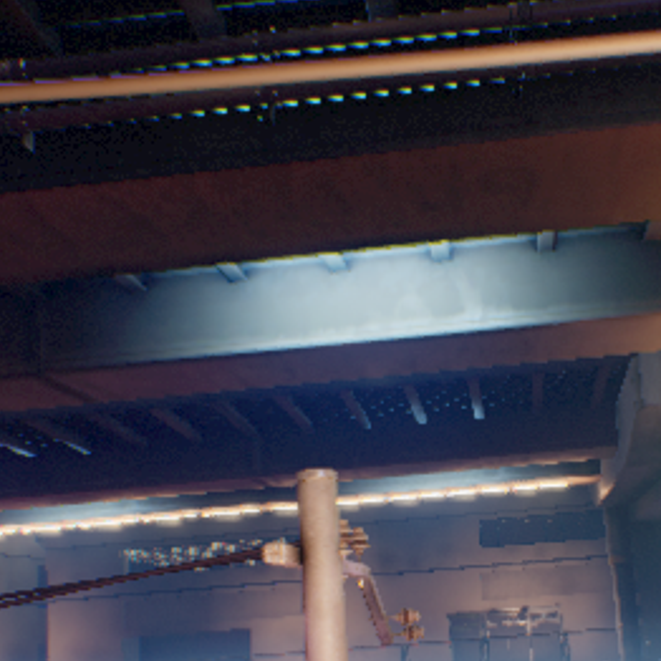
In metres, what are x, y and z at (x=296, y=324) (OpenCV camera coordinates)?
(-0.50, -0.02, 14.44)

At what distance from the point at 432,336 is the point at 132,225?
17.9 ft

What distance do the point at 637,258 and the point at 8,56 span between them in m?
9.10

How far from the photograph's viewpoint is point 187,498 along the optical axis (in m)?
31.5

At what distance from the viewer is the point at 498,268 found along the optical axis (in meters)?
13.9

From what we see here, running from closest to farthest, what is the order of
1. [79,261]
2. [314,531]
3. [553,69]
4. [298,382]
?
[314,531], [553,69], [79,261], [298,382]

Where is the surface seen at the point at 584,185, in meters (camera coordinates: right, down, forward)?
(2.88, -1.60, 9.34)

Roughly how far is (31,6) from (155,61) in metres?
1.27

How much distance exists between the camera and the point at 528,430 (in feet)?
78.5

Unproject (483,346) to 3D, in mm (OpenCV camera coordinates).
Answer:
(2731, 305, 14425)

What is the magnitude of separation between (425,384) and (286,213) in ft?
41.0

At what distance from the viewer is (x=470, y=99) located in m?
8.82

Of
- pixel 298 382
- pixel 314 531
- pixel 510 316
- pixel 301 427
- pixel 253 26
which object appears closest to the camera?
pixel 314 531

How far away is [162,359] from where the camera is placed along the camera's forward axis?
582 inches

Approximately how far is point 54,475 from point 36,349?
1285cm

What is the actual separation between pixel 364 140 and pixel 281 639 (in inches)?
1593

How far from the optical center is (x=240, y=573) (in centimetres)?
4620

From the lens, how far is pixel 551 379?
22448mm

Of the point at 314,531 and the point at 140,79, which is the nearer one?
the point at 140,79

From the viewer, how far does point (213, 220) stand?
10159mm

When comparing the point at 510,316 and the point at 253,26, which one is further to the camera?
the point at 510,316

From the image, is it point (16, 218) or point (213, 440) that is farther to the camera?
point (213, 440)

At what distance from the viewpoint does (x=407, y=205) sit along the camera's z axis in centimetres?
980
